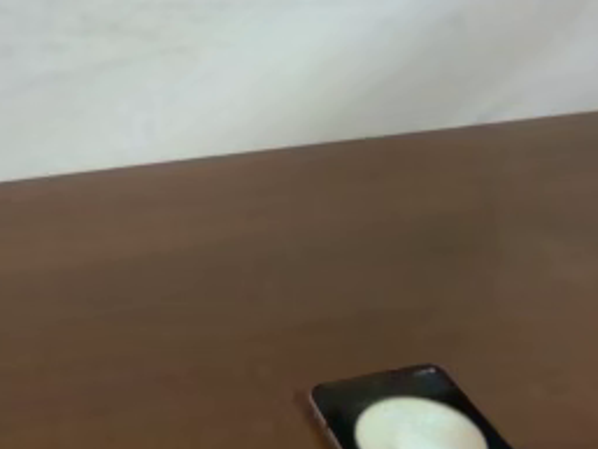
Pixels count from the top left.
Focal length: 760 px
what is the distance from camera to the spot at [333, 191] minus the distance to the spot at [522, 352] about 16.7 centimetres
How far off is the spot at [50, 305] from whoever took this picture? about 43.3 centimetres
Compute the depth of the spot at [303, 305] in camera coordinates. about 44.9 centimetres
